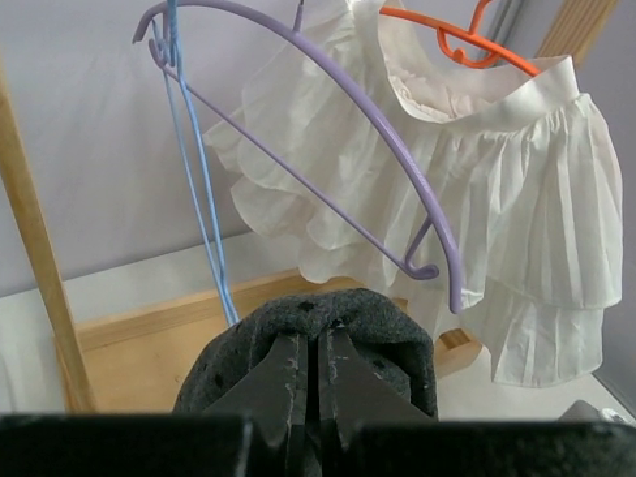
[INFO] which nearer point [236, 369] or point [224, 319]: Point [236, 369]
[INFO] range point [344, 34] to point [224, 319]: 44.5cm
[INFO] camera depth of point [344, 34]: 50.4cm
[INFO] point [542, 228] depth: 46.3cm
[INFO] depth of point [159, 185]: 75.0cm
